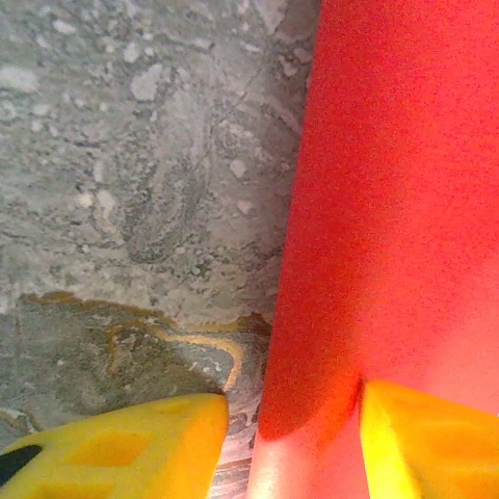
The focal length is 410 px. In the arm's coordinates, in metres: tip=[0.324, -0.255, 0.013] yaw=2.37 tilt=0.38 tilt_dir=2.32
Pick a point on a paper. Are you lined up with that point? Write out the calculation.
Paper: pixel (439, 187)
Going straight down, the gripper lands at: (282, 403)
Gap right in the image ~ 0.032 m
Gap up in the image ~ 0.048 m
Image right, in the arm's axes = (cos(yaw), sin(yaw)) = (cos(2.37), sin(2.37)) = (-0.717, 0.697)
Image up, in the arm's axes = (-sin(yaw), cos(yaw)) = (-0.697, -0.717)
Move = gap right * image right + gap up * image up = 0.032 * (-0.717, 0.697) + 0.048 * (-0.697, -0.717) = (-0.056, -0.012) m
New position = tip + move = (0.324, -0.255) + (-0.056, -0.012) = (0.268, -0.267) m
Distance to move = sqrt((-0.056)**2 + (-0.012)**2) = 0.057 m
Lined up (within 0.02 m)? 0.057 >= 0.02, so no
